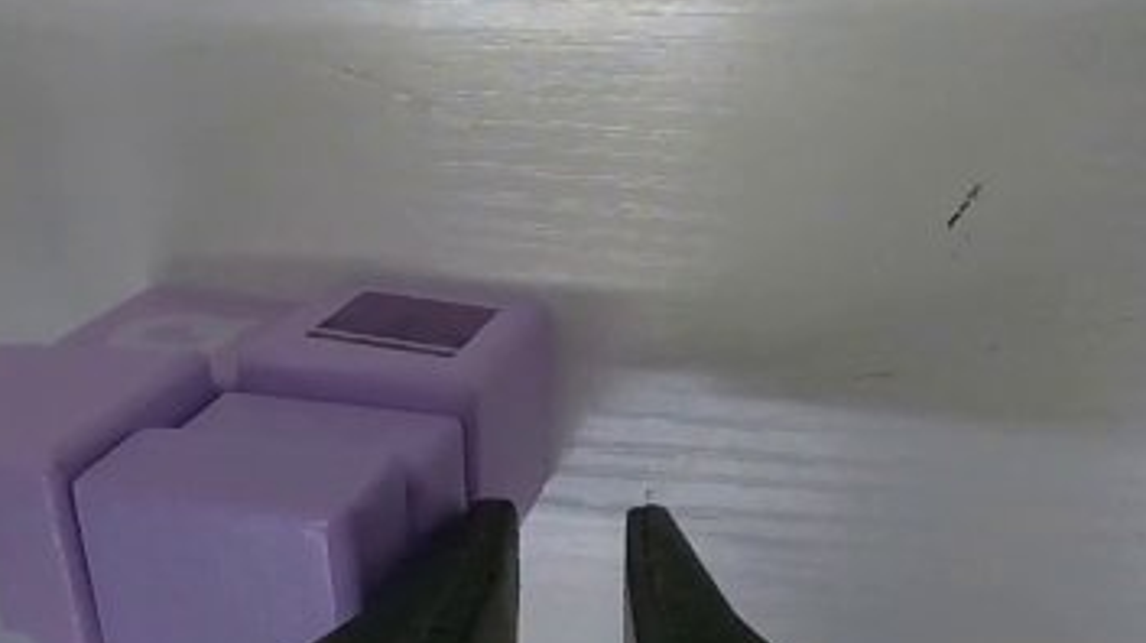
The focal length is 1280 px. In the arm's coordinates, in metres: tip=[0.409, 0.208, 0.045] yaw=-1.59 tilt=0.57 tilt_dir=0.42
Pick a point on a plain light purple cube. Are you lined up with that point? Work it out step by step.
Plain light purple cube: pixel (238, 537)
Going straight down, the gripper lands at: (626, 440)
Gap right in the image ~ -0.020 m
Gap up in the image ~ 0.014 m (measured parallel to the ground, though from here the point appears below the landing spot)
Image right, in the arm's axes = (cos(yaw), sin(yaw)) = (cos(-1.59), sin(-1.59)) = (-0.019, -1.000)
Image up, in the arm's axes = (-sin(yaw), cos(yaw)) = (1.000, -0.019)
Move = gap right * image right + gap up * image up = -0.020 * (-0.019, -1.000) + 0.014 * (1.000, -0.019) = (0.014, 0.020) m
Target = tip + move = (0.409, 0.208) + (0.014, 0.020) = (0.423, 0.228) m
Length of the move = sqrt(0.014**2 + 0.020**2) = 0.024 m
Lined up (within 0.02 m)? 0.024 >= 0.02, so no
